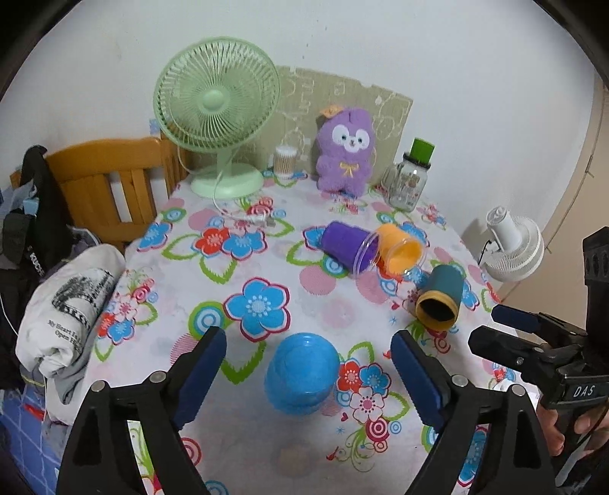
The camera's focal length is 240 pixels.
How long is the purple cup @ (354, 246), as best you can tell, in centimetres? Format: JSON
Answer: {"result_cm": 9.7}
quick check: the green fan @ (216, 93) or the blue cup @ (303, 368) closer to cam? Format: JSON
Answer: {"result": "blue cup"}
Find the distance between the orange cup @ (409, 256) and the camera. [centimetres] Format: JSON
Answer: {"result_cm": 37.9}
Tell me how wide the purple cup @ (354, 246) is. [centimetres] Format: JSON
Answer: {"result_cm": 6.1}
